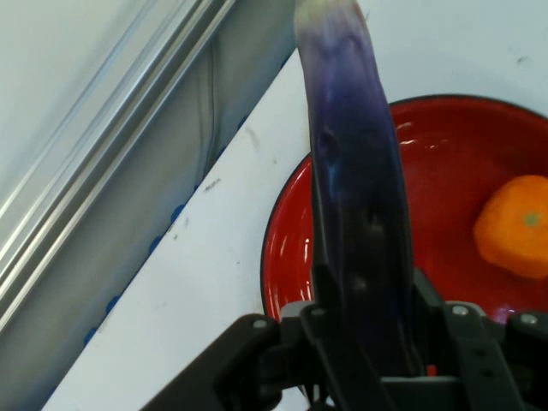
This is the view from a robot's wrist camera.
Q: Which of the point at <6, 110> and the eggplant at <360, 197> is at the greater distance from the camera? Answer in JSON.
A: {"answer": "point at <6, 110>"}
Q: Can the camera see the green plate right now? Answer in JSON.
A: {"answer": false}
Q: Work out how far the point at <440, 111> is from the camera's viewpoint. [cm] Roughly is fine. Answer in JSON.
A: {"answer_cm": 37}
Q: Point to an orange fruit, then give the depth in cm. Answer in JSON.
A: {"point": [515, 226], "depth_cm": 32}
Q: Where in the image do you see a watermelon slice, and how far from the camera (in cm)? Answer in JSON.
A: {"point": null, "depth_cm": null}
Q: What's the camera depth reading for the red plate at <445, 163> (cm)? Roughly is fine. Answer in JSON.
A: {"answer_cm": 39}
